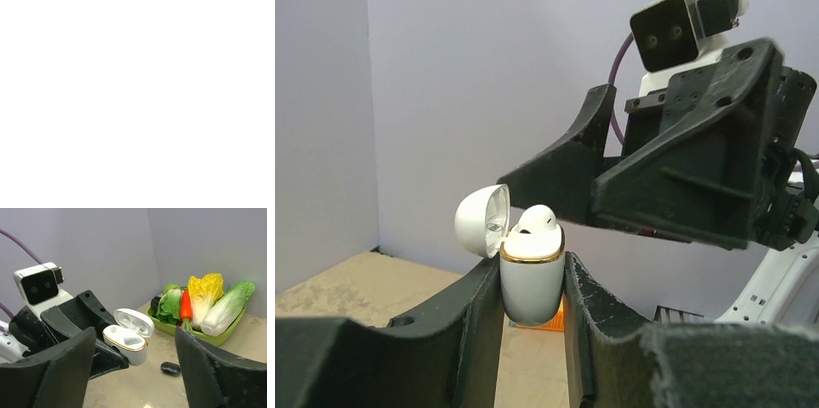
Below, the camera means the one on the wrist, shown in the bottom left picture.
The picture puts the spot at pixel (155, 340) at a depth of 678 mm.
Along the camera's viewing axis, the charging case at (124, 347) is 156 mm out.
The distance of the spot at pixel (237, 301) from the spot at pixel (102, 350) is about 524 mm.
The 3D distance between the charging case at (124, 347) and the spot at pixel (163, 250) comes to 828 mm.
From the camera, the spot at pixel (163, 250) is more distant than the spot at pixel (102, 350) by 720 mm.
